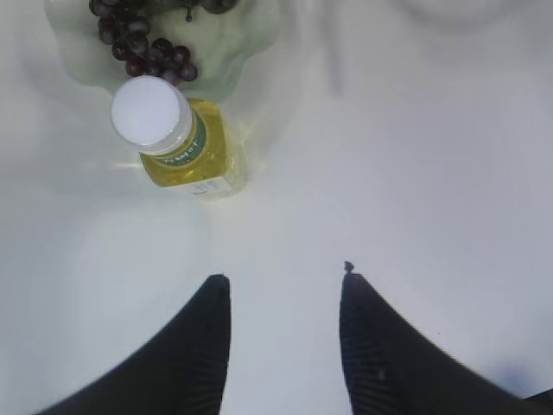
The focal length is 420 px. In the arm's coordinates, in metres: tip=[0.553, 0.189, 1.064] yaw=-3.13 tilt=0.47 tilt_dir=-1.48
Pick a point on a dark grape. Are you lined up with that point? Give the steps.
Dark grape: at (188, 71)
Spot straight below the gripper: (292, 255)
Error right in the picture ≈ -0.106 m
Error up in the picture ≈ 0.181 m
Picture right, in the arm's axes = (cos(yaw), sin(yaw)) = (cos(-3.13), sin(-3.13)) = (-1.000, -0.012)
Picture up, in the arm's axes = (-sin(yaw), cos(yaw)) = (0.012, -1.000)
Move = error right · picture right + error up · picture up = -0.106 · (-1.000, -0.012) + 0.181 · (0.012, -1.000) = (0.108, -0.180) m
Target = tip + move = (0.553, 0.189) + (0.108, -0.180) = (0.661, 0.009) m
Distance to move = √(0.108² + (-0.180)²) = 0.210 m
Lined up (within 0.02 m)? 0.210 ≥ 0.02, so no
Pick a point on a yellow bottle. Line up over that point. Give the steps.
Yellow bottle: at (187, 149)
Spot straight below the gripper: (292, 255)
Error right in the picture ≈ -0.063 m
Error up in the picture ≈ 0.071 m
Picture right, in the arm's axes = (cos(yaw), sin(yaw)) = (cos(-3.13), sin(-3.13)) = (-1.000, -0.012)
Picture up, in the arm's axes = (-sin(yaw), cos(yaw)) = (0.012, -1.000)
Move = error right · picture right + error up · picture up = -0.063 · (-1.000, -0.012) + 0.071 · (0.012, -1.000) = (0.064, -0.070) m
Target = tip + move = (0.553, 0.189) + (0.064, -0.070) = (0.617, 0.119) m
Distance to move = √(0.064² + (-0.070)²) = 0.095 m
Lined up to begin with (within 0.02 m)? 0.095 ≥ 0.02, so no
